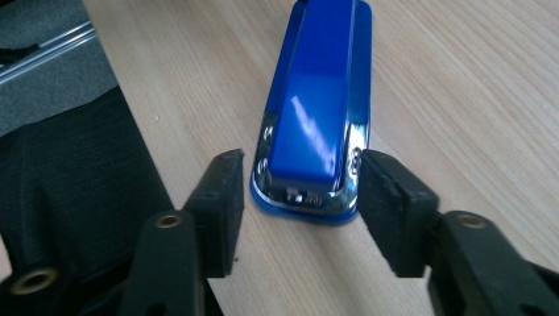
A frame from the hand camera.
1. Depth check: is point x=309, y=62 in front of point x=197, y=116 from the camera's point of view?
yes
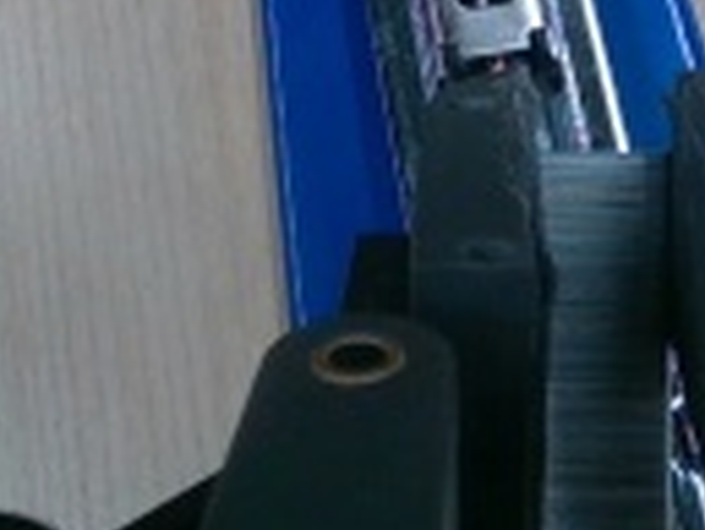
2. Depth check: is point x=303, y=144 in front of point x=450, y=456 from the camera's point of view?
no
